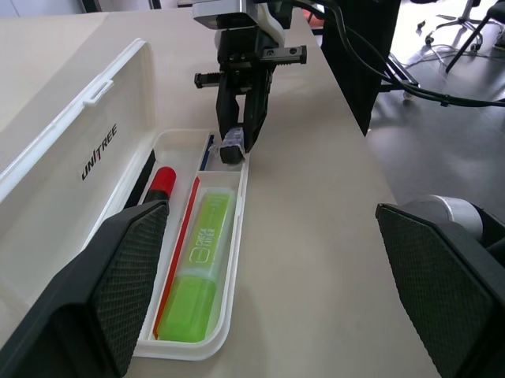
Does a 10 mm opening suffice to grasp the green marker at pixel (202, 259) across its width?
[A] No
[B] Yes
A
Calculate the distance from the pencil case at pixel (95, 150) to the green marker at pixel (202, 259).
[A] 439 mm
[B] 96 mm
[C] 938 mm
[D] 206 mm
B
